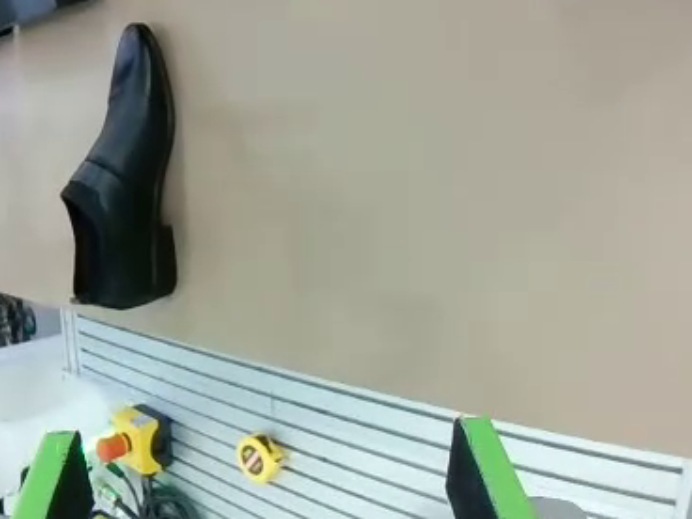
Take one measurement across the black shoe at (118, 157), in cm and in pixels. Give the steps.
Actual size ≈ 25.0 cm
Edge pixels: (117, 51), (120, 309)
Size in the image = √((120 − 117)² + (309 − 51)²) = 258 px
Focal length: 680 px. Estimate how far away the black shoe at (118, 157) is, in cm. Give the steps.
Distance = focal length × actual size / size in the image = 680 × 25.0 / 258 = 65.9 cm
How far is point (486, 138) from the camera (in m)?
0.417
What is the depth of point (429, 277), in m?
0.465
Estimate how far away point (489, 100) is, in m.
0.411
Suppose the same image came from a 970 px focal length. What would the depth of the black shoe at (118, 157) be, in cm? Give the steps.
Distance = focal length × actual size / size in the image = 970 × 25.0 / 258 = 94.0 cm
